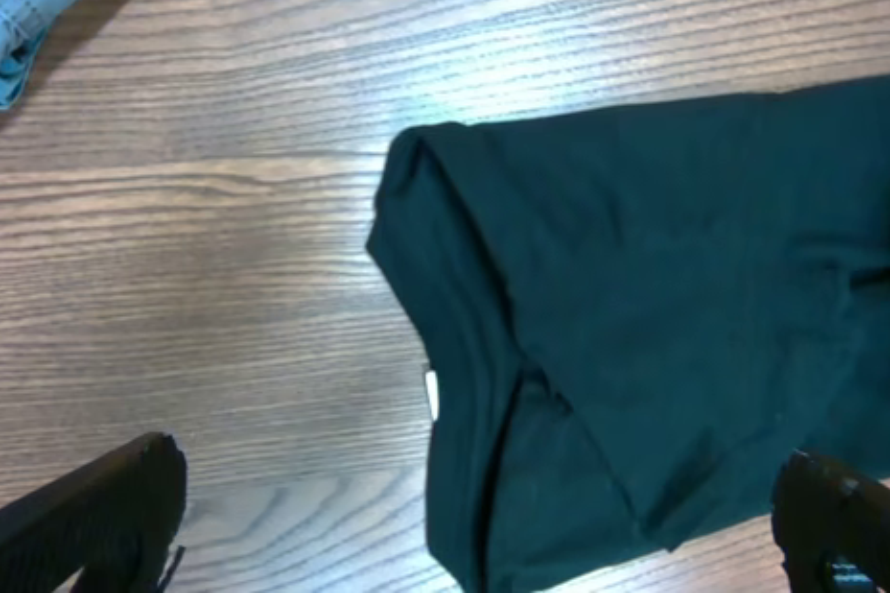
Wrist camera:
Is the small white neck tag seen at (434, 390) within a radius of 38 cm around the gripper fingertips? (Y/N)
Y.
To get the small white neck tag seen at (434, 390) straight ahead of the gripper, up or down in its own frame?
Down.
